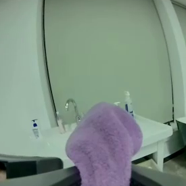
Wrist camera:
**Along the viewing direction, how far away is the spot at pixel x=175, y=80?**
114.7 centimeters

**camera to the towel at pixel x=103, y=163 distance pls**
6.6 centimeters

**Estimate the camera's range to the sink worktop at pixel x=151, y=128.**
51.7 centimeters

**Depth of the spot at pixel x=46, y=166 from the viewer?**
9.9 centimeters

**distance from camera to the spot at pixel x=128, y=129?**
8.8 centimeters

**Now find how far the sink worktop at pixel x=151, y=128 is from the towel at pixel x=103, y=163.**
58.5 centimeters

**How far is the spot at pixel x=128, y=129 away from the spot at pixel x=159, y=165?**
66.2 centimeters

